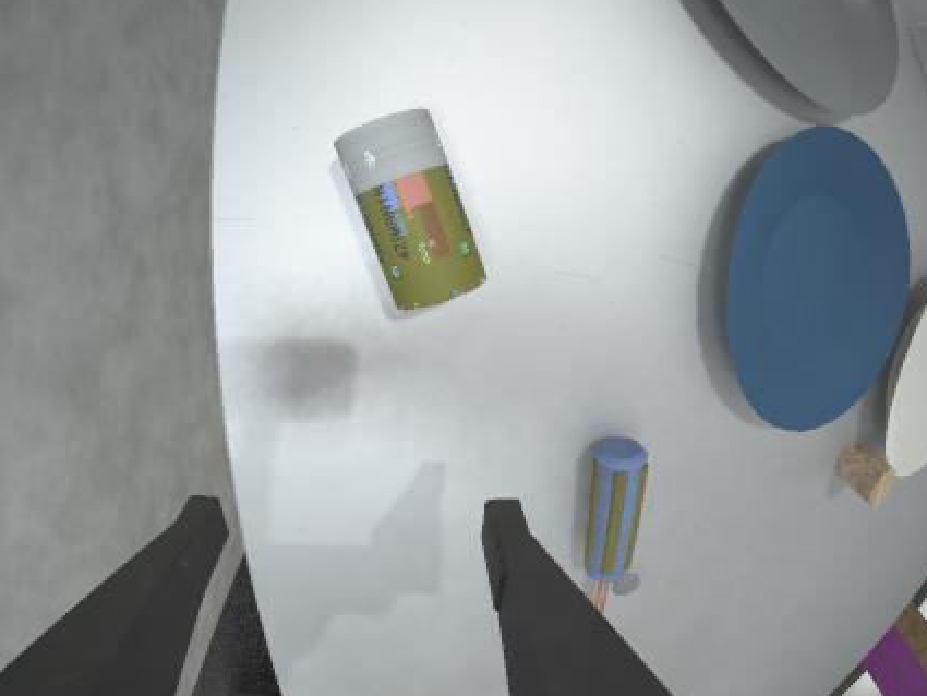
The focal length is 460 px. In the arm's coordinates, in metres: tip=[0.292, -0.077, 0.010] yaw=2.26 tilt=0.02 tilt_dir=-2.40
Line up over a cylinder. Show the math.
Cylinder: at (864, 472)
Going straight down, the gripper lands at: (367, 413)
Offset right in the picture: about 0.304 m
Offset up in the picture: about -0.033 m
Picture right, in the arm's axes = (cos(yaw), sin(yaw)) = (cos(2.26), sin(2.26)) = (-0.636, 0.772)
Picture up, in the arm's axes = (-sin(yaw), cos(yaw)) = (-0.772, -0.636)
Move = offset right * picture right + offset up * picture up = 0.304 * (-0.636, 0.772) + (-0.033) * (-0.772, -0.636) = (-0.168, 0.256) m
Goal = tip + move = (0.292, -0.077) + (-0.168, 0.256) = (0.124, 0.179) m
Distance to move = sqrt((-0.168)^2 + 0.256^2) = 0.306 m
Lined up before moving (within 0.02 m)? 0.306 >= 0.02, so no
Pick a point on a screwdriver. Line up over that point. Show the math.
Screwdriver: at (614, 511)
Going straight down, the gripper lands at: (367, 413)
Offset right in the picture: about 0.109 m
Offset up in the picture: about -0.038 m
Picture right, in the arm's axes = (cos(yaw), sin(yaw)) = (cos(2.26), sin(2.26)) = (-0.636, 0.772)
Picture up, in the arm's axes = (-sin(yaw), cos(yaw)) = (-0.772, -0.636)
Move = offset right * picture right + offset up * picture up = 0.109 * (-0.636, 0.772) + (-0.038) * (-0.772, -0.636) = (-0.040, 0.108) m
Goal = tip + move = (0.292, -0.077) + (-0.040, 0.108) = (0.252, 0.031) m
Distance to move = sqrt((-0.040)^2 + 0.108^2) = 0.115 m
Lined up before moving (within 0.02 m)? 0.115 >= 0.02, so no
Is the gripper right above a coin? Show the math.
Coin: at (627, 585)
Going straight down, the gripper lands at: (367, 413)
Offset right in the picture: about 0.150 m
Offset up in the picture: about -0.118 m
Picture right, in the arm's axes = (cos(yaw), sin(yaw)) = (cos(2.26), sin(2.26)) = (-0.636, 0.772)
Picture up, in the arm's axes = (-sin(yaw), cos(yaw)) = (-0.772, -0.636)
Move = offset right * picture right + offset up * picture up = 0.150 * (-0.636, 0.772) + (-0.118) * (-0.772, -0.636) = (-0.004, 0.191) m
Goal = tip + move = (0.292, -0.077) + (-0.004, 0.191) = (0.288, 0.114) m
Distance to move = sqrt((-0.004)^2 + 0.191^2) = 0.191 m
Lined up (within 0.02 m)? 0.191 >= 0.02, so no
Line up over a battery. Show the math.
Battery: at (411, 208)
Going straight down, the gripper lands at: (367, 413)
Offset right in the picture: about 0.019 m
Offset up in the picture: about 0.084 m
Picture right, in the arm's axes = (cos(yaw), sin(yaw)) = (cos(2.26), sin(2.26)) = (-0.636, 0.772)
Picture up, in the arm's axes = (-sin(yaw), cos(yaw)) = (-0.772, -0.636)
Move = offset right * picture right + offset up * picture up = 0.019 * (-0.636, 0.772) + 0.084 * (-0.772, -0.636) = (-0.077, -0.039) m
Goal = tip + move = (0.292, -0.077) + (-0.077, -0.039) = (0.215, -0.116) m
Distance to move = sqrt((-0.077)^2 + (-0.039)^2) = 0.086 m
Lined up before moving (within 0.02 m)? 0.086 >= 0.02, so no
